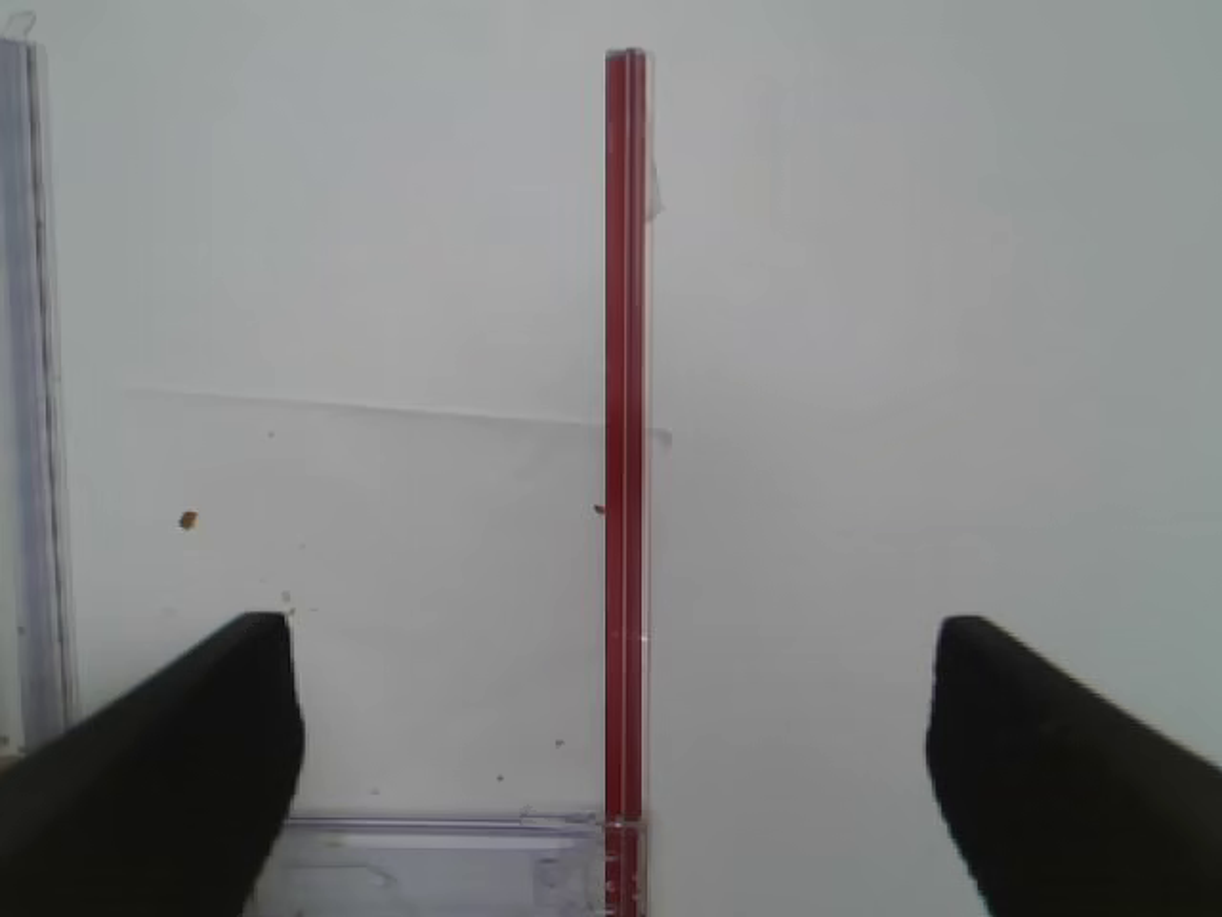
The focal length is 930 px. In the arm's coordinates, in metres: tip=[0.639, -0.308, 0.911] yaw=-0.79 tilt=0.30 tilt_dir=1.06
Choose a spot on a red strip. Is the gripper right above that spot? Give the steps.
Red strip: at (627, 440)
Going straight down, the gripper lands at: (653, 500)
Offset right in the image ≈ -0.007 m
Offset up in the image ≈ 0.017 m
Image right, in the arm's axes = (cos(yaw), sin(yaw)) = (cos(-0.79), sin(-0.79)) = (0.704, -0.710)
Image up, in the arm's axes = (-sin(yaw), cos(yaw)) = (0.710, 0.704)
Move = offset right × image right + offset up × image up = -0.007 × (0.704, -0.710) + 0.017 × (0.710, 0.704) = (0.007, 0.017) m
New position = tip + move = (0.639, -0.308) + (0.007, 0.017) = (0.646, -0.291) m
Distance to move = √(0.007² + 0.017²) = 0.018 m
Lined up (within 0.02 m)? 0.018 < 0.02, so yes
